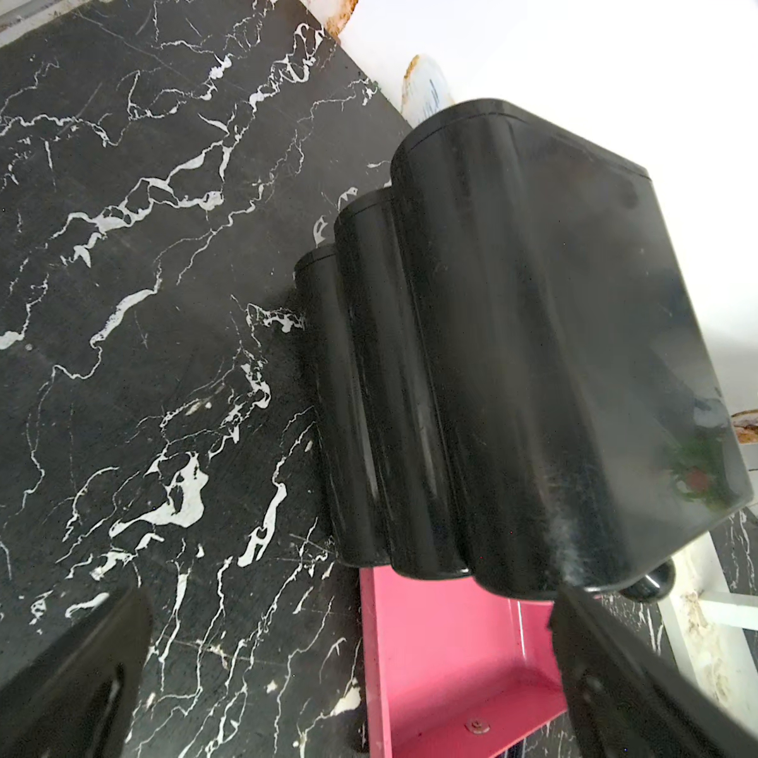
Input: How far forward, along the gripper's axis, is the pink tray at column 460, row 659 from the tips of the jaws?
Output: The pink tray at column 460, row 659: 12.9 cm.
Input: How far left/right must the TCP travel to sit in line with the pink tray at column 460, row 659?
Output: Around 8.0 cm right.
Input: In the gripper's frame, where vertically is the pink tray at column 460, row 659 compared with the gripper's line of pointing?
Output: Go 23.3 cm down.
